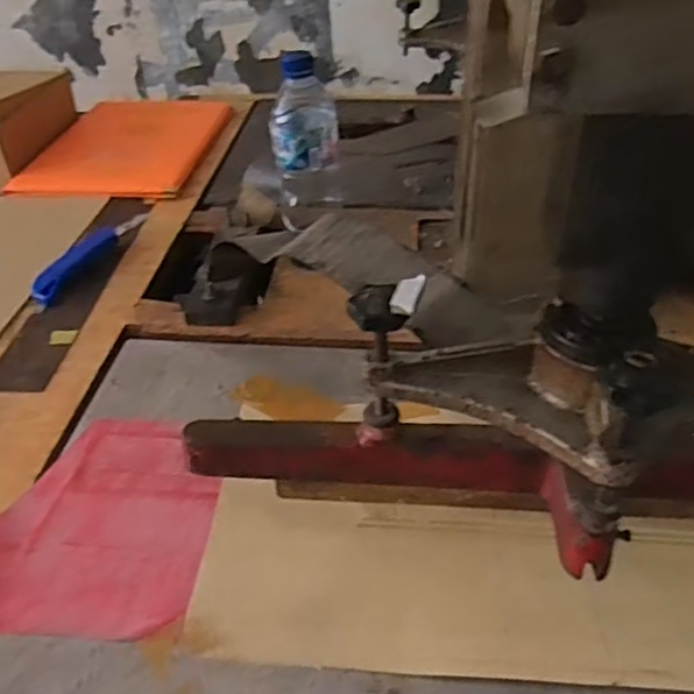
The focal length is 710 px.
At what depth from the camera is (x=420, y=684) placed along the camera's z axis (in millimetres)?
423

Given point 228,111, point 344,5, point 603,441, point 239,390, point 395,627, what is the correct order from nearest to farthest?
point 603,441, point 395,627, point 239,390, point 228,111, point 344,5

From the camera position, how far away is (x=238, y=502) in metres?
0.53

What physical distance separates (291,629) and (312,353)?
0.27 metres

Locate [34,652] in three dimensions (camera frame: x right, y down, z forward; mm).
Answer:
(-193, 188, 445)

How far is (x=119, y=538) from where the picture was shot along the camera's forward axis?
0.51 m

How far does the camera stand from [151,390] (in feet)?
2.09

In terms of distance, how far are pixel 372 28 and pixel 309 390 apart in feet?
4.21

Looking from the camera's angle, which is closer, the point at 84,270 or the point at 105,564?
the point at 105,564

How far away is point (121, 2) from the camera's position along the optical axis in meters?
1.68

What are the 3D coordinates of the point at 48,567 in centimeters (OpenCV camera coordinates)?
(-20.5, 15.1, 49.2)

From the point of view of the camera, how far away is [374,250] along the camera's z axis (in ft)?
1.73

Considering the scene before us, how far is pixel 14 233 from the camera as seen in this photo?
875 mm

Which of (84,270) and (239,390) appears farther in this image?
(84,270)

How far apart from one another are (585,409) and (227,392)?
33.7cm

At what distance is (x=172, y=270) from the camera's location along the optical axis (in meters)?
0.81

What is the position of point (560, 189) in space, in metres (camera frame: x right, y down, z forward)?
(0.098, -0.072, 0.325)

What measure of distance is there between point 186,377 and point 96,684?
28.2cm

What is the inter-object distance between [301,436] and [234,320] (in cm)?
28.7

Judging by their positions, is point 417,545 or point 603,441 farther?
point 417,545

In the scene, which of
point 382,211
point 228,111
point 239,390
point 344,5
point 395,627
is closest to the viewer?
point 395,627

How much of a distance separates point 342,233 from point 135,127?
0.74 m

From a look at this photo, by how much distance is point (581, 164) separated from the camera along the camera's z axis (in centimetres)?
31.5
